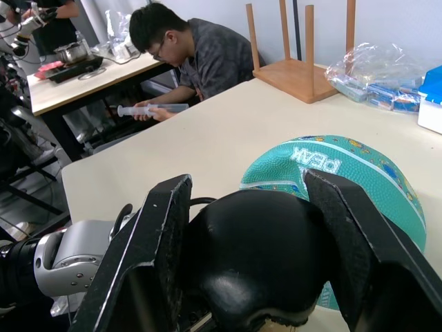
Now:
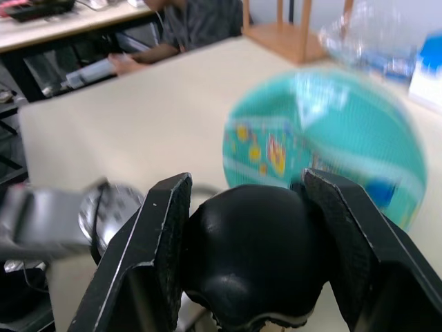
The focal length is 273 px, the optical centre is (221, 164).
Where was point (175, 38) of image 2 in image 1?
[190, 81]
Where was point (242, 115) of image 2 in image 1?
[252, 179]
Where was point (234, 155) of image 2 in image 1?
hidden
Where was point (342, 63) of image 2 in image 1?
[350, 99]
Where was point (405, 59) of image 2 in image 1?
[411, 89]
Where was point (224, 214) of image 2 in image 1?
on the gripper
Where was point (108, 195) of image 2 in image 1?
hidden
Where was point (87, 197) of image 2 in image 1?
hidden
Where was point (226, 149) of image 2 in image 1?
hidden
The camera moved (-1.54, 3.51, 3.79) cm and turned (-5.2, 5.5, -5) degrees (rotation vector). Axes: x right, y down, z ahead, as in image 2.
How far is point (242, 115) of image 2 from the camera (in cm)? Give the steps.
In image 1: (252, 179)
Lens distortion: small
With the camera's turn undone = (252, 179) rotated by (5.2, -5.5, 5) degrees = (225, 156)
Disparity in y = 156 - 115 = 41 px
Pixels from centre = 156 - 164 = -8 px
Depth = (focal length * move down - pixels from centre * move ahead) / disparity = (273 * 3.51 - (-8) * 3.79) / 41 = (958.23 - (-30.32)) / 41 = 988.55 / 41 = 24.1 cm
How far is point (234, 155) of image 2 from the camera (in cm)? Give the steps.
In image 1: hidden, so can't triangulate
Depth by eye ~ 26.8 cm
